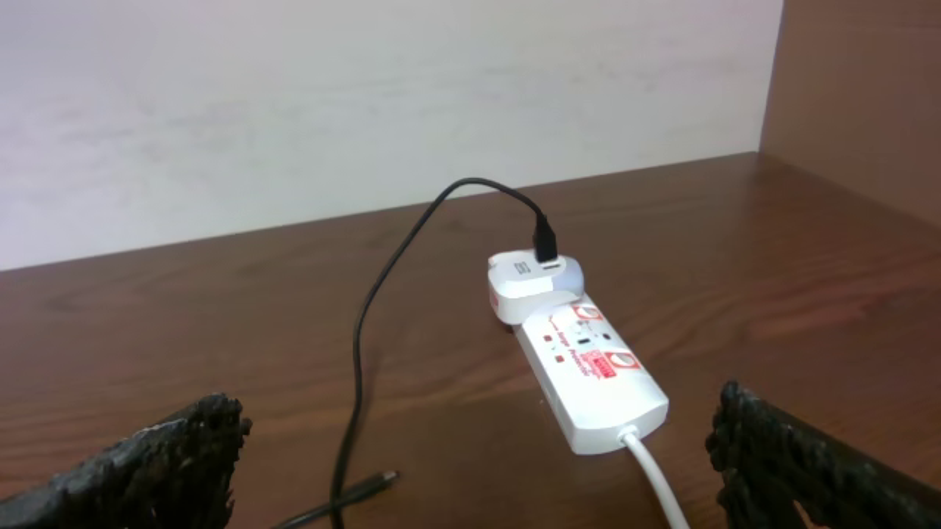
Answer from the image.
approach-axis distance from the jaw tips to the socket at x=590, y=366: 0.179m
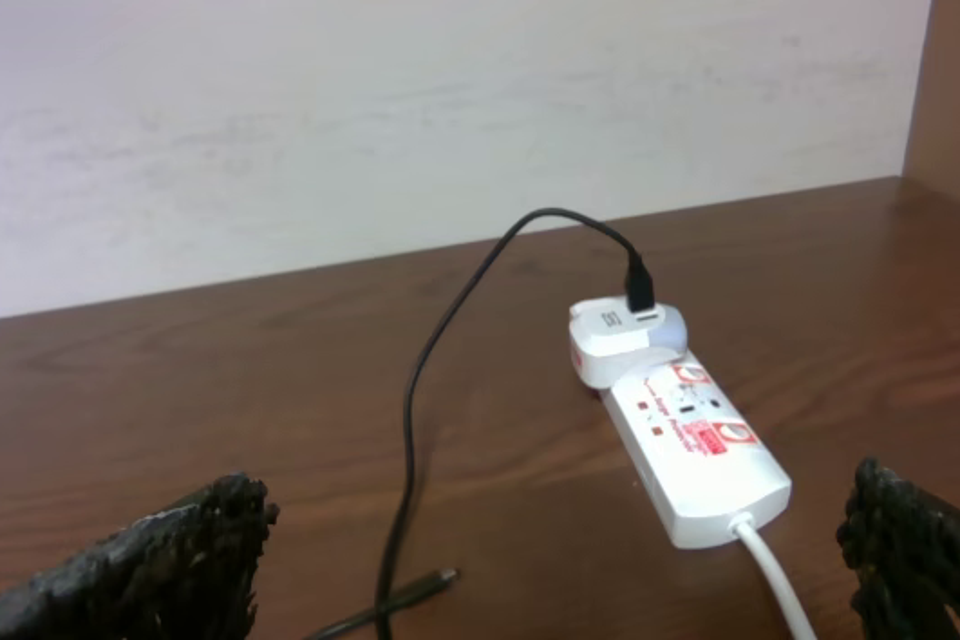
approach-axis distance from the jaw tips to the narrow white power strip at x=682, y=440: 0.179m
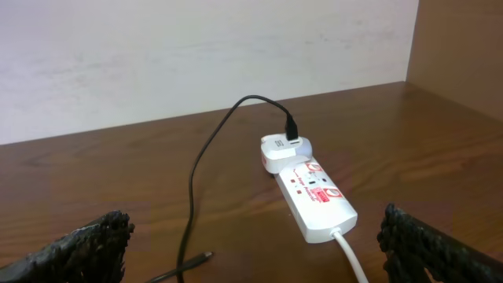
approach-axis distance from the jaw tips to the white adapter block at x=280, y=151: 0.240m
